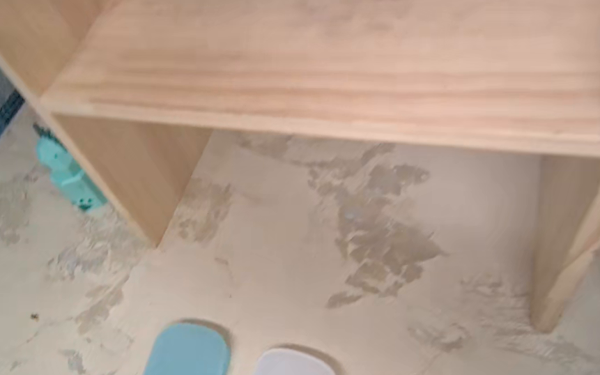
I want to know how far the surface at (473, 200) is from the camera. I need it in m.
Somewhere near 0.486 metres.

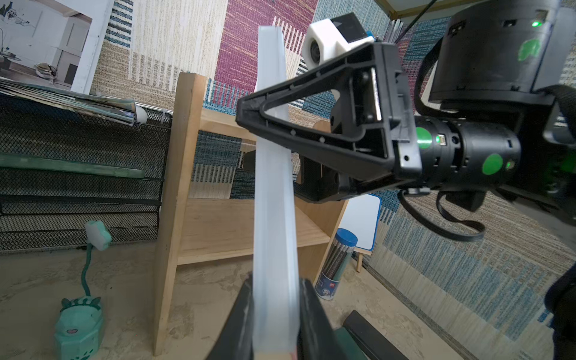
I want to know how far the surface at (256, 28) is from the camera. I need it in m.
Somewhere near 0.594 metres.

